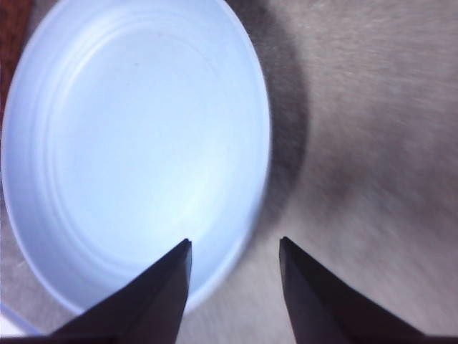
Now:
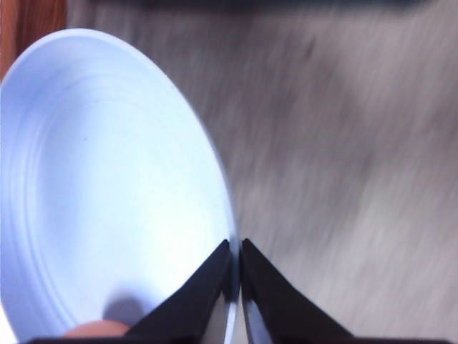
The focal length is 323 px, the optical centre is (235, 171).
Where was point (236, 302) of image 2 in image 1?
on the gripper
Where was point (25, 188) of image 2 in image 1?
out of view
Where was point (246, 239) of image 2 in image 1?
on the gripper
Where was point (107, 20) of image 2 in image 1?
out of view
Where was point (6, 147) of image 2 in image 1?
out of view
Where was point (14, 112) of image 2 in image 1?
out of view
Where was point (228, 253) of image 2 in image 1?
on the gripper
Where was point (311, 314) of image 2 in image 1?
on the gripper
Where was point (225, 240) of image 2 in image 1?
on the gripper
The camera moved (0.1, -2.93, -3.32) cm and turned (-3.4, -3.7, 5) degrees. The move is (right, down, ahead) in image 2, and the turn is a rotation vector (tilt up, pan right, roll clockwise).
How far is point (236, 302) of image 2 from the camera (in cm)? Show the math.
Match in image 1: it moves with the camera, so can't triangulate
Estimated depth ≈ 10.6 cm
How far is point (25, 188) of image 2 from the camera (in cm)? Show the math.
Match in image 1: out of view, so can't triangulate
Estimated depth ≈ 19.8 cm
